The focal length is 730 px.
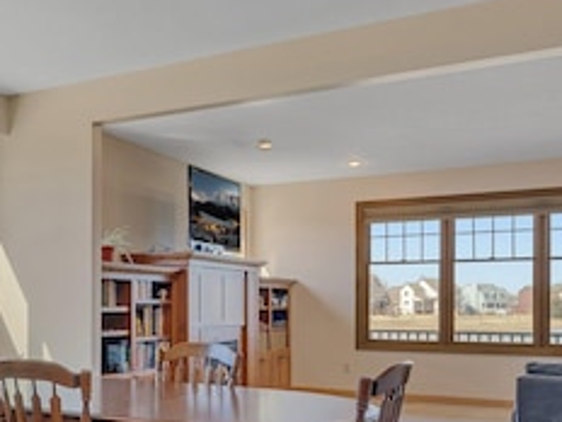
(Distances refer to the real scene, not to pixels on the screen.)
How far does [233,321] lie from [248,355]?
1.55 feet

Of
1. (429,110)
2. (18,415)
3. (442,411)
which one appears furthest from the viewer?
(442,411)

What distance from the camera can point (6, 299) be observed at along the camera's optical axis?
5011 millimetres

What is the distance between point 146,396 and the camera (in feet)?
9.69

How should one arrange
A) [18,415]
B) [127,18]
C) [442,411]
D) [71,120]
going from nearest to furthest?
[18,415], [127,18], [71,120], [442,411]

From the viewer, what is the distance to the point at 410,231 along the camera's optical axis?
910 centimetres

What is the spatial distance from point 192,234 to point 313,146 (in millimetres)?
1514

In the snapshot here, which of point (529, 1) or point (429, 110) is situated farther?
point (429, 110)

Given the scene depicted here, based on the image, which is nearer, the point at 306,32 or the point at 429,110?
the point at 306,32

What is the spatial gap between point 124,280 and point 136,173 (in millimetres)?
1441

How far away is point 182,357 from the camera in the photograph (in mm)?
3723

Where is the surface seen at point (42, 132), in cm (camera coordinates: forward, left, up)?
(505, 169, 57)

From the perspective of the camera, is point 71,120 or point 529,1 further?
point 71,120

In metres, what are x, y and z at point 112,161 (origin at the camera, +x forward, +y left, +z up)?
(6.39, 1.49, 0.44)

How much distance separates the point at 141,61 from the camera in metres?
4.63

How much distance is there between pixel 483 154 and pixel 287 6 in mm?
4579

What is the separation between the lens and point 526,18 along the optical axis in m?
4.01

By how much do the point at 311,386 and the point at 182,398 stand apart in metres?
6.41

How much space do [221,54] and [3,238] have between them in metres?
2.05

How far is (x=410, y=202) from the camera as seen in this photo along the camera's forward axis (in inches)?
355

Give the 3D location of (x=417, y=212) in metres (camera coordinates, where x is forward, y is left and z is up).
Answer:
(9.03, -1.48, -0.05)

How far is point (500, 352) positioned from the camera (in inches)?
336

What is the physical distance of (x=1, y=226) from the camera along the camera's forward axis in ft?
16.7
